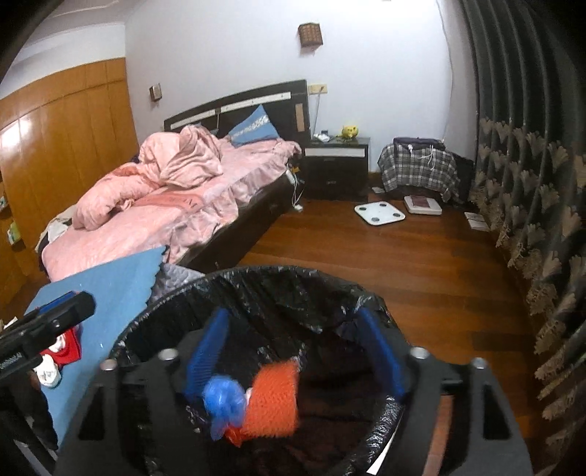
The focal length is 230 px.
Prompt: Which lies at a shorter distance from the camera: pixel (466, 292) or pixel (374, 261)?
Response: Pixel (466, 292).

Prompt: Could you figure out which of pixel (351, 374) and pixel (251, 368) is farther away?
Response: Pixel (251, 368).

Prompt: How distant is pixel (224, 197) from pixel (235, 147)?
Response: 35.5 inches.

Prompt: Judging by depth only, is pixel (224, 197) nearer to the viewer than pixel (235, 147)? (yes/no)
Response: Yes.

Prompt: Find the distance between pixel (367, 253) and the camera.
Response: 46.3 inches.

